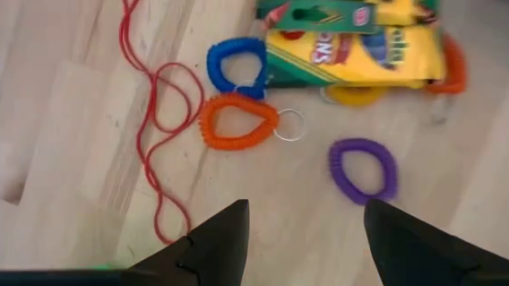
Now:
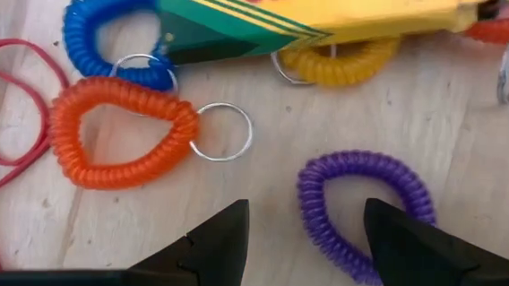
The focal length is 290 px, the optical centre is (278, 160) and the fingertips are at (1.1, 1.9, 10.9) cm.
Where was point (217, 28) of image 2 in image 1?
[295, 74]
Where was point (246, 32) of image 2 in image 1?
[310, 78]
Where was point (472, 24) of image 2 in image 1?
[421, 86]
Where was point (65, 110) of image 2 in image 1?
[210, 108]
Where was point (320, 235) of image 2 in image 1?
[338, 180]
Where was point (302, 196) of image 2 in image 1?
[330, 160]
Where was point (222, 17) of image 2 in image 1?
[299, 70]
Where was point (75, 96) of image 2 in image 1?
[218, 102]
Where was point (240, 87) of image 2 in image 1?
[301, 101]
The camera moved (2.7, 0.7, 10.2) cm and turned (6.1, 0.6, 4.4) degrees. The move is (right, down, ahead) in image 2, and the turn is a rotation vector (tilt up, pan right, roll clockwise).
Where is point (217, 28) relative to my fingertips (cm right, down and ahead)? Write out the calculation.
In image 1: (295, 74)
Lens distortion: small
Corrected for the turn = (295, 74) rotated by (-6.1, -0.6, -4.4) degrees = (286, 106)
Disparity in y = 106 - 28 = 78 px
Pixels from centre = 106 - 160 = -54 px
Depth = (focal length * move down - pixels from centre * move ahead) / disparity = (290 * 0.7 - (-54) * 10.2) / 78 = (203 - (-550.8)) / 78 = 753.8 / 78 = 9.7 cm
Right of the camera = (x - centre x) * depth / focal length = (217 - 278) * 9.7 / 290 = -2.0 cm
Down from the camera = (y - centre y) * depth / focal length = (28 - 160) * 9.7 / 290 = -4.4 cm
Offset = (right, down, depth) - fingertips = (-2.0, -4.4, 9.7) - (1.1, 1.9, 10.9) = (-3.1, -6.3, -1.2) cm
Would closing now pinch that exact spot? no
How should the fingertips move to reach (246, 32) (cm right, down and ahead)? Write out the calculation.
In image 1: (310, 78)
Lens distortion: small
Corrected for the turn = (310, 78) rotated by (-6.1, -0.6, -4.4) degrees = (301, 109)
Disparity in y = 109 - 32 = 77 px
Pixels from centre = 109 - 160 = -51 px
Depth = (focal length * move down - pixels from centre * move ahead) / disparity = (290 * 0.7 - (-51) * 10.2) / 77 = (203 - (-520.2)) / 77 = 723.2 / 77 = 9.4 cm
Right of the camera = (x - centre x) * depth / focal length = (246 - 278) * 9.4 / 290 = -1.0 cm
Down from the camera = (y - centre y) * depth / focal length = (32 - 160) * 9.4 / 290 = -4.1 cm
Offset = (right, down, depth) - fingertips = (-1.0, -4.1, 9.4) - (1.1, 1.9, 10.9) = (-2.1, -6.0, -1.5) cm
Would closing now pinch that exact spot? no
